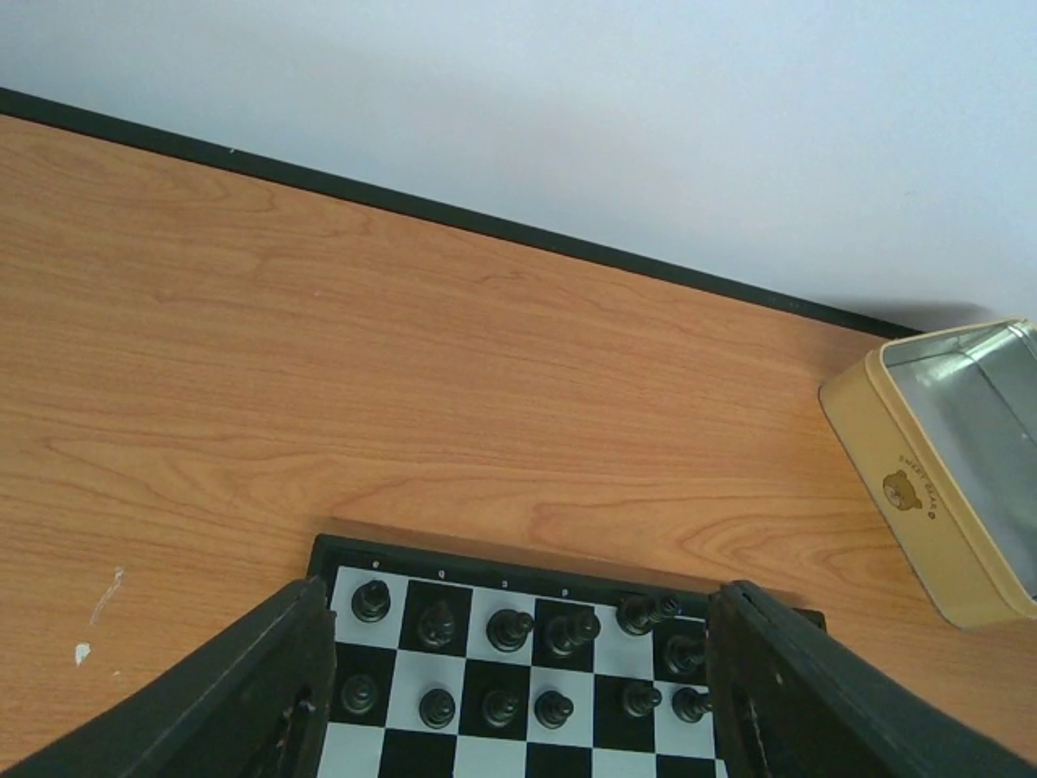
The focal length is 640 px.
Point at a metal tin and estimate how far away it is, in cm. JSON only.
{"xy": [916, 433], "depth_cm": 39.2}
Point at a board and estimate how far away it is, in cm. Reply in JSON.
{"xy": [386, 741], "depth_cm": 26.5}
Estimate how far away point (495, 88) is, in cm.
37.9
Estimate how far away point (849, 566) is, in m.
0.40
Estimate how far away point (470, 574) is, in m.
0.31
